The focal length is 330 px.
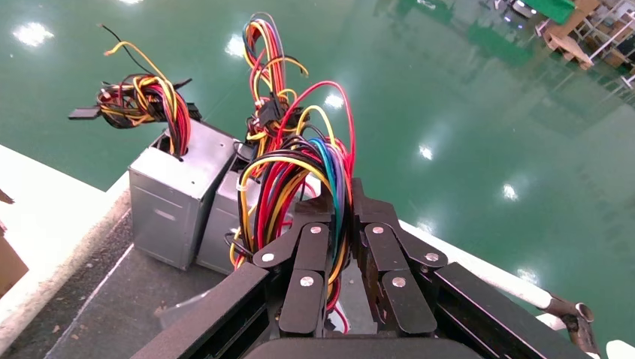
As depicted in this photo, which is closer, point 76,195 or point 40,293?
point 40,293

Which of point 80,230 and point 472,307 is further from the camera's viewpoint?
point 80,230

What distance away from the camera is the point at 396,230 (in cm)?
11.5

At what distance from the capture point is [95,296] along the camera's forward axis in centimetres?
34.2

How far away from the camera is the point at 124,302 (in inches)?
13.70

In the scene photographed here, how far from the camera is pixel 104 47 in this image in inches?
57.27

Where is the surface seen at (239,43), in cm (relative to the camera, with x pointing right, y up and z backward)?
(-42.9, 74.6, -180.7)

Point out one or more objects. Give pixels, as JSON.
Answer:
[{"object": "wires", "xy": [300, 172]}]

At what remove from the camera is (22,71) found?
4.109 feet

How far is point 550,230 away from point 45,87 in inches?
99.54

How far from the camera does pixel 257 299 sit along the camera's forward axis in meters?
0.092

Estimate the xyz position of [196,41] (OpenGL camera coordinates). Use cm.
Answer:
(-62.4, 71.2, -169.5)

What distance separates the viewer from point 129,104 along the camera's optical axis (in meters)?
0.341

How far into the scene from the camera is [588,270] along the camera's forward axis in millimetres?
1763

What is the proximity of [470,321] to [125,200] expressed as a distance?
0.427 metres

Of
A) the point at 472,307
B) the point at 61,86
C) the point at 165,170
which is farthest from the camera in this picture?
the point at 61,86

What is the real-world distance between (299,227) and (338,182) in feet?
0.098

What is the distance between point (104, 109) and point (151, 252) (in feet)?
0.534
